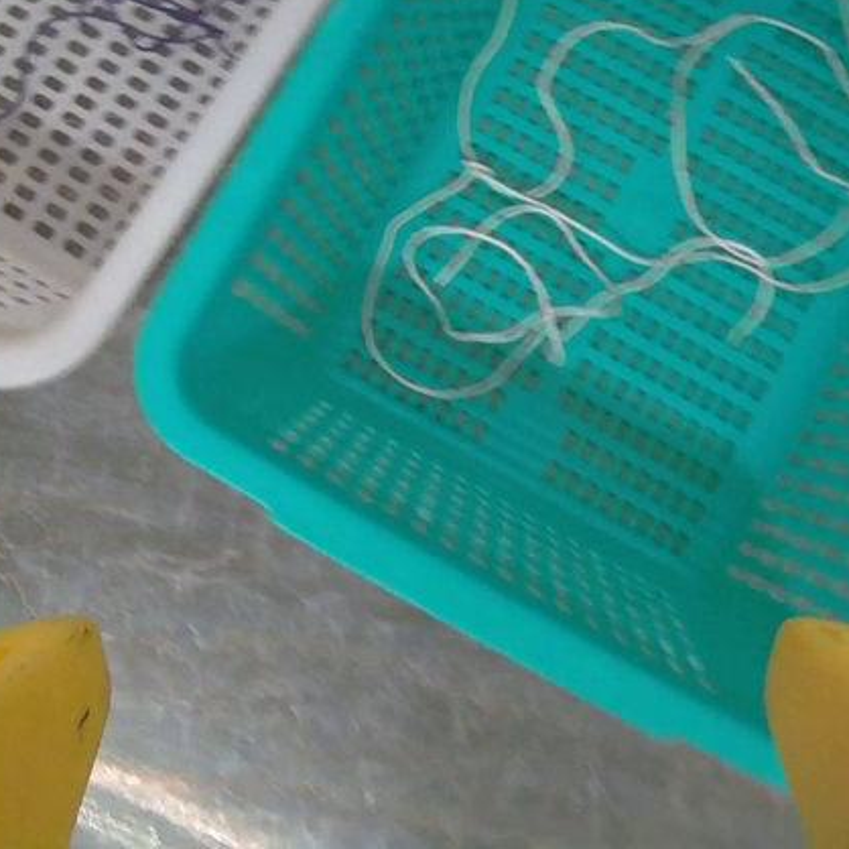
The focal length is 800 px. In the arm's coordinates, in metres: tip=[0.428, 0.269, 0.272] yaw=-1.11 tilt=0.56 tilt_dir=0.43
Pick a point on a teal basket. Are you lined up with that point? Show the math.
Teal basket: pixel (386, 545)
Where the gripper would land: (427, 518)
Offset right in the picture: about -0.013 m
Offset up in the picture: about -0.005 m
Picture right, in the arm's axes = (cos(yaw), sin(yaw)) = (cos(-1.11), sin(-1.11)) = (0.445, -0.896)
Picture up, in the arm's axes = (-sin(yaw), cos(yaw)) = (0.896, 0.445)
Move = offset right * picture right + offset up * picture up = -0.013 * (0.445, -0.896) + (-0.005) * (0.896, 0.445) = (-0.010, 0.009) m
New position = tip + move = (0.428, 0.269) + (-0.010, 0.009) = (0.418, 0.278) m
Length of the move = sqrt((-0.010)^2 + 0.009^2) = 0.013 m
Lined up (within 0.02 m)? 0.013 < 0.02, so yes
